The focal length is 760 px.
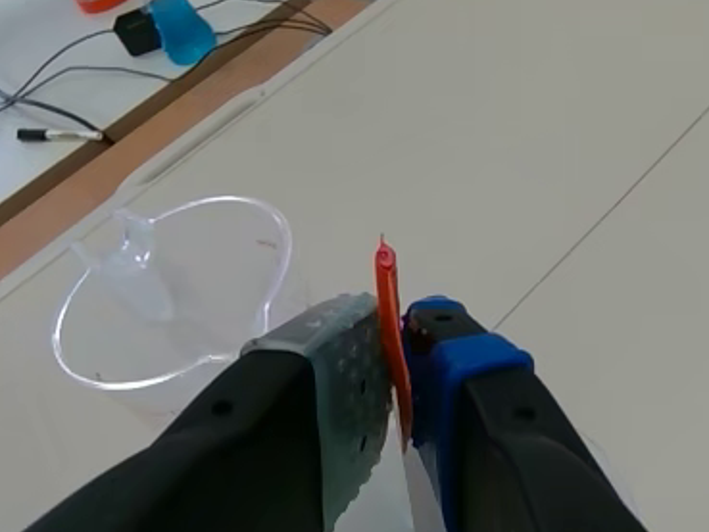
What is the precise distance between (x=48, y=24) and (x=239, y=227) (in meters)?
1.093

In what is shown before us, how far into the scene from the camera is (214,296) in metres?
0.346

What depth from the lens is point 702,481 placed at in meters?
0.254

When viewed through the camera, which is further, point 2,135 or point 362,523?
point 2,135

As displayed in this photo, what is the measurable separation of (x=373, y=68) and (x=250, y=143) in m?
0.094

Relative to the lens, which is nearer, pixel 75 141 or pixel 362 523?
pixel 362 523

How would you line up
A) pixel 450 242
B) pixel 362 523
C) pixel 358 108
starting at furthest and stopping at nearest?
pixel 358 108 > pixel 450 242 > pixel 362 523

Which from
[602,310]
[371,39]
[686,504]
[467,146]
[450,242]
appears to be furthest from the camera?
[371,39]

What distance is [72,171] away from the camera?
98.3cm

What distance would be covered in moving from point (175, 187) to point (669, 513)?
34.3 cm

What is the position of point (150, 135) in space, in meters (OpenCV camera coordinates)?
(-0.245, -0.159, 0.976)

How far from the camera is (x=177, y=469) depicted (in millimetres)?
79

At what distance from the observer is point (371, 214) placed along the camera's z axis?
0.408 m

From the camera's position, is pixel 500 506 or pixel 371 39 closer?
pixel 500 506

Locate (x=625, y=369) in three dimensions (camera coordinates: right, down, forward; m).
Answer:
(0.111, 0.042, 0.295)

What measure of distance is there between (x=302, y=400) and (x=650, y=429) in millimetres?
216

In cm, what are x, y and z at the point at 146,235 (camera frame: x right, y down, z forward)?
(-8.4, -1.2, 32.7)

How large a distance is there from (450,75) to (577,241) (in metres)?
0.167

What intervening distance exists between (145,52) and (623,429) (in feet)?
3.173

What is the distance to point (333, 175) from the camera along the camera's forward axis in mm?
440

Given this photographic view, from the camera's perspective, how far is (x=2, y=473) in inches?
14.55

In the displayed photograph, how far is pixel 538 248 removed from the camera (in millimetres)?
354

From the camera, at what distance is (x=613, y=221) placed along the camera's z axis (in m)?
0.349
